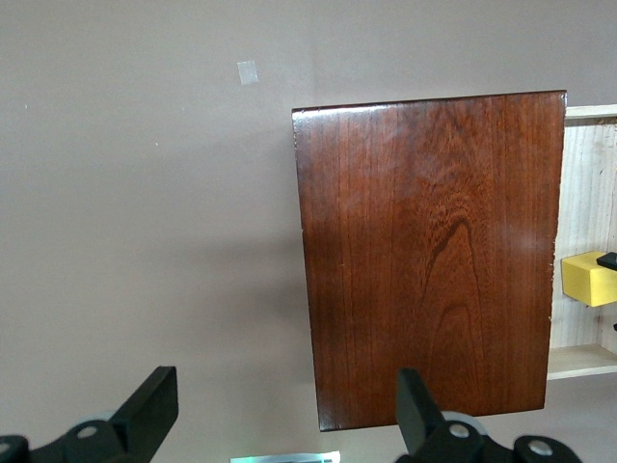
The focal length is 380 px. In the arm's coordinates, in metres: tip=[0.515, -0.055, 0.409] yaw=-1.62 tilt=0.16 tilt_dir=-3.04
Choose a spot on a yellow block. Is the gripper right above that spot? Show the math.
Yellow block: pixel (590, 284)
Where the gripper would land: (297, 209)
Error right in the image: about 0.344 m
Error up in the image: about -0.067 m
Image right, in the arm's axes = (cos(yaw), sin(yaw)) = (cos(-1.62), sin(-1.62)) = (-0.049, -0.999)
Image up, in the arm's axes = (-sin(yaw), cos(yaw)) = (0.999, -0.049)
Move = error right * image right + error up * image up = 0.344 * (-0.049, -0.999) + (-0.067) * (0.999, -0.049) = (-0.084, -0.340) m
New position = tip + move = (0.515, -0.055) + (-0.084, -0.340) = (0.431, -0.395) m
Length of the move = sqrt((-0.084)^2 + (-0.340)^2) = 0.350 m
Lined up (within 0.02 m)? 0.350 >= 0.02, so no
